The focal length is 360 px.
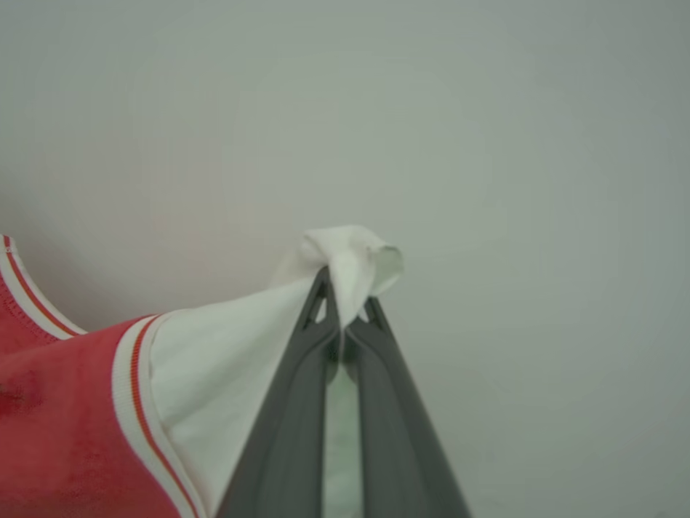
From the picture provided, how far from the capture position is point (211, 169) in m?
0.24

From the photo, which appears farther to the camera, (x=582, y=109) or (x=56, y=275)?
(x=56, y=275)

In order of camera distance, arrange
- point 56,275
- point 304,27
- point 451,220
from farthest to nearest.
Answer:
point 56,275 > point 451,220 > point 304,27

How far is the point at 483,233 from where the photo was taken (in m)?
0.25

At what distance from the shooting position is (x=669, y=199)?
0.23 meters

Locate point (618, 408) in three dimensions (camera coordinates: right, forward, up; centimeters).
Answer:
(22.8, 29.1, -12.5)

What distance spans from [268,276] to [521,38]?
8.97 inches

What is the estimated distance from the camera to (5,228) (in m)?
0.28

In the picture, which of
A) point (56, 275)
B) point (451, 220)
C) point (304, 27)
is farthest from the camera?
point (56, 275)

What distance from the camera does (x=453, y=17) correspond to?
0.20m

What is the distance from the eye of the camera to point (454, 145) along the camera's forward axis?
0.749ft

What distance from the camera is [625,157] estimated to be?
0.23 m

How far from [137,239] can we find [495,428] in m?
0.34

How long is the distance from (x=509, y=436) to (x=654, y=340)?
0.14 meters

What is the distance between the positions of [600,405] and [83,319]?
17.64 inches

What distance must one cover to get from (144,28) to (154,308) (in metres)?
0.21

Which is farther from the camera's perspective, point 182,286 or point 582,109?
point 182,286

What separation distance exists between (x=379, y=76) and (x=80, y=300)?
0.991 ft

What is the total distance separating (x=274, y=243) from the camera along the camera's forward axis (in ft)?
0.86

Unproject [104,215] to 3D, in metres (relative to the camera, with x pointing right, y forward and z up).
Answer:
(-0.186, 0.265, 0.033)

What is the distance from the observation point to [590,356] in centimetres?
27.6

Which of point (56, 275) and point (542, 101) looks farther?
point (56, 275)

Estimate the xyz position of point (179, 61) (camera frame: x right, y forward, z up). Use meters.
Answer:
(-0.105, 0.219, 0.126)
